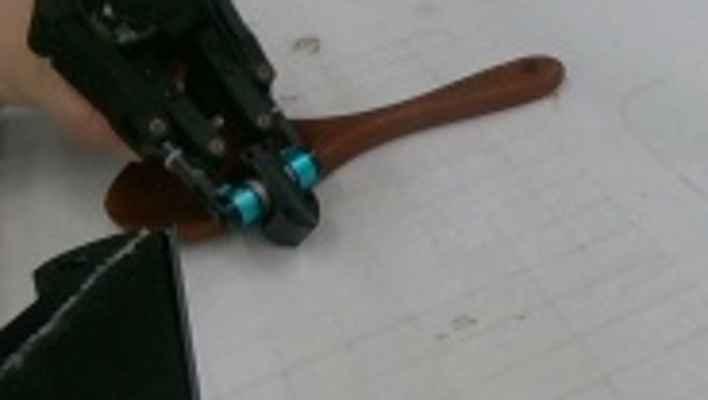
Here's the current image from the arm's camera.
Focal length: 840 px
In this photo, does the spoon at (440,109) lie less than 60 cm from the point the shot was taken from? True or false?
True
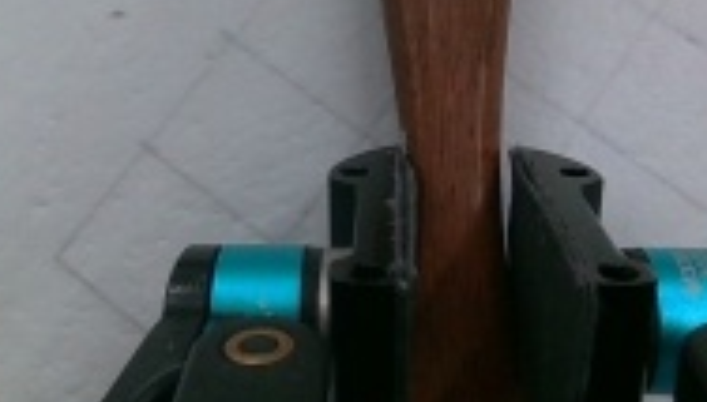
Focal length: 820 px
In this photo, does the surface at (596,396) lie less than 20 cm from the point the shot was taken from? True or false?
True
